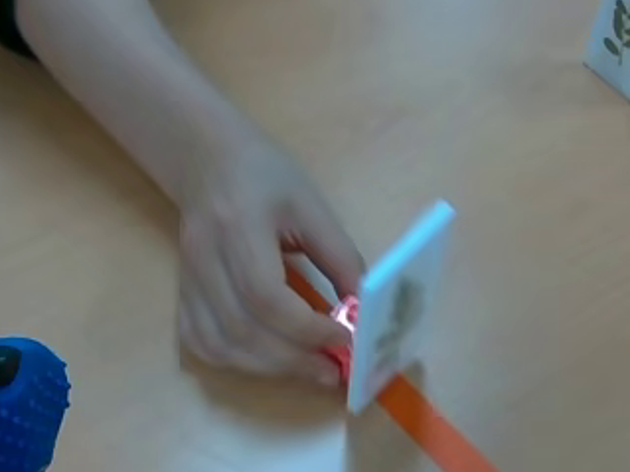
the card at pixel (395, 309)–the spot at (115, 403) distance (millimeters): 142
measured depth of the spot at (115, 403) (millimeters): 363
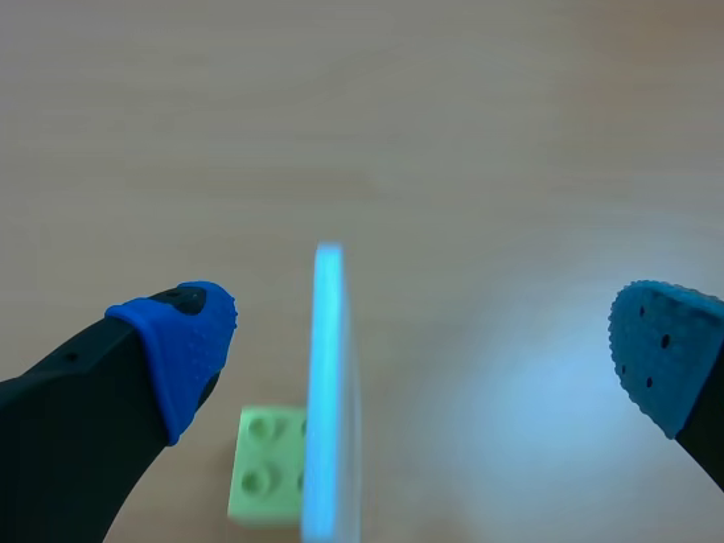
the spot at (400, 360)–the leaf card at pixel (326, 404) distance (millimeters): 117
measured depth of the spot at (36, 1) (millimeters): 352
